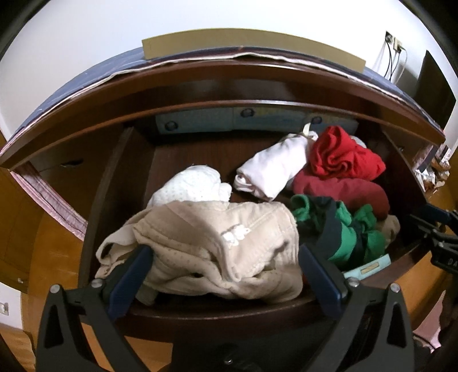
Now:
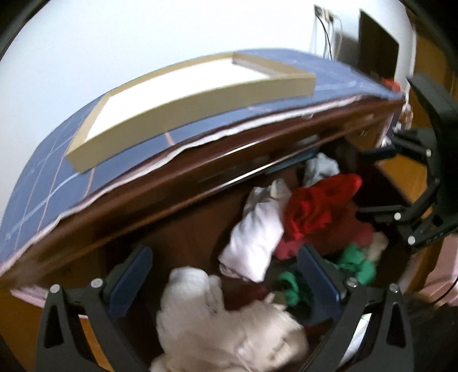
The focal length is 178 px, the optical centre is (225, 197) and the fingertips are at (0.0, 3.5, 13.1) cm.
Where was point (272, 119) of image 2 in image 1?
[323, 66]
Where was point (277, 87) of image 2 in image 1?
[332, 51]
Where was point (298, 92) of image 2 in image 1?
[348, 64]
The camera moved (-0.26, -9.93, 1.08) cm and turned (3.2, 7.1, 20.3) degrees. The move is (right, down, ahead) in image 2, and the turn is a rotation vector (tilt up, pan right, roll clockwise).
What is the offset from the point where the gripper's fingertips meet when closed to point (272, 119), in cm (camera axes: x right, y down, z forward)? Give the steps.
In image 1: (323, 66)
Lens distortion: too large to triangulate
Depth ≈ 13.1 cm
Right of the camera ≈ 3.8 cm
Down from the camera ≈ -6.3 cm
Offset = (right, down, depth) - fingertips = (3.8, -6.3, 13.1) - (0.0, 3.5, 13.1) = (3.8, -9.8, 0.0) cm
Between the fingers? no
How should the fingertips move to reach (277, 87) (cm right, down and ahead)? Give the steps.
In image 1: (332, 51)
Lens distortion: too large to triangulate
Depth ≈ 13.2 cm
Right of the camera ≈ 4.7 cm
Down from the camera ≈ -9.9 cm
Offset = (right, down, depth) - fingertips = (4.7, -9.9, 13.2) - (0.0, 3.5, 13.1) = (4.7, -13.4, 0.1) cm
Between the fingers? no
